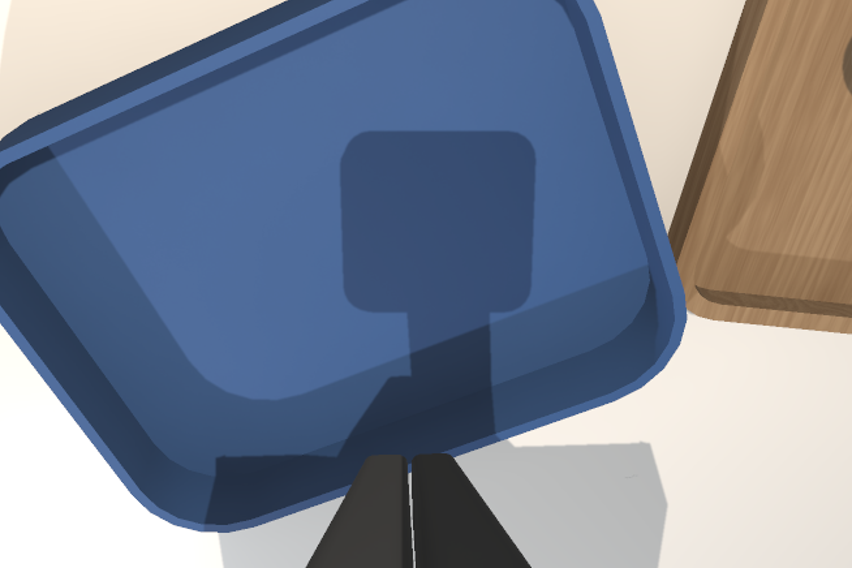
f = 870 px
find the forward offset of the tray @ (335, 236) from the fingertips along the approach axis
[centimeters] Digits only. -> 12.7
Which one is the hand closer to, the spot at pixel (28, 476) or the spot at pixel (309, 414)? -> spot at pixel (309, 414)
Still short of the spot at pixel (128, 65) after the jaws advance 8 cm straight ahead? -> yes
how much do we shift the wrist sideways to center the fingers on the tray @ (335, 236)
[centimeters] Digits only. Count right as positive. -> -1.8
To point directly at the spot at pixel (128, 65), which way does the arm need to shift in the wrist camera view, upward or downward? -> up
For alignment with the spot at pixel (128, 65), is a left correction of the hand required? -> yes
